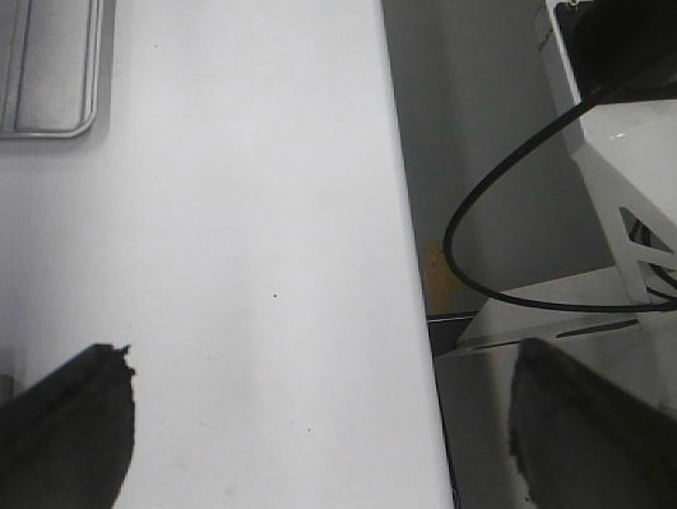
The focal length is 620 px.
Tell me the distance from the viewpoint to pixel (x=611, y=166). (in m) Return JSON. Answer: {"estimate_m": 0.404}
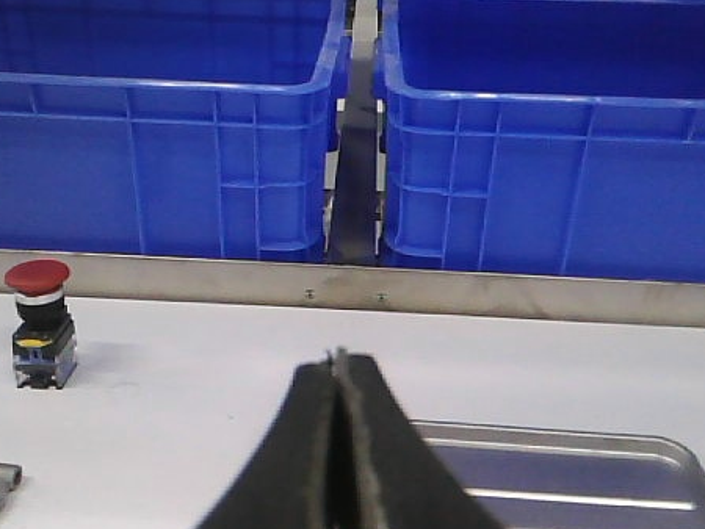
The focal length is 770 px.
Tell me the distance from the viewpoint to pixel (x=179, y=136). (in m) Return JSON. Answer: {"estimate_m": 0.559}
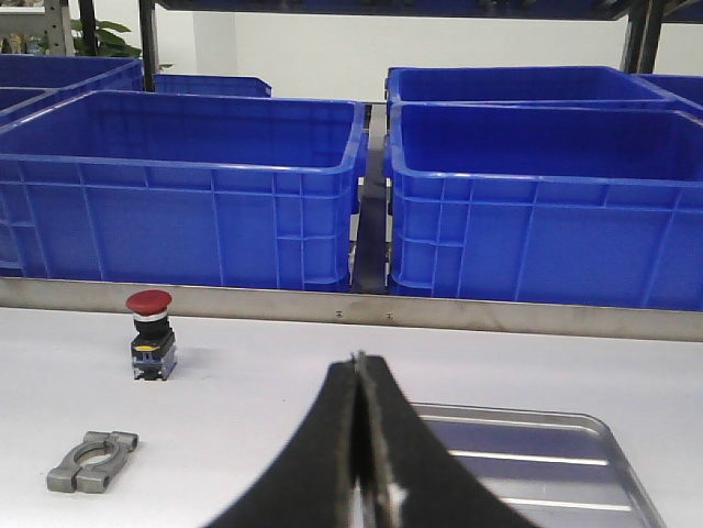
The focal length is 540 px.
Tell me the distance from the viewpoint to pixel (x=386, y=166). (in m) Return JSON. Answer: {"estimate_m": 0.650}
